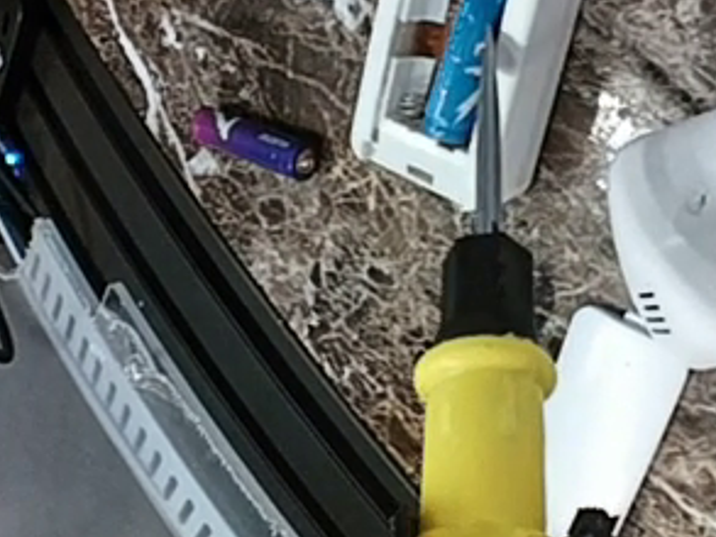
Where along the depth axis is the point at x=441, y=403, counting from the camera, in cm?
Roughly 10.7 cm

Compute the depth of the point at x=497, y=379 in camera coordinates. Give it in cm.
Roughly 10.5 cm

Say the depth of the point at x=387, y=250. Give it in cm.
Roughly 20.4 cm

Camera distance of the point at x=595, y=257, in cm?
Roughly 16.6 cm

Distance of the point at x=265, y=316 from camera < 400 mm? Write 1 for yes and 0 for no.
1

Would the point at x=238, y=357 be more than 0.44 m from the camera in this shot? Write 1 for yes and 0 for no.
0

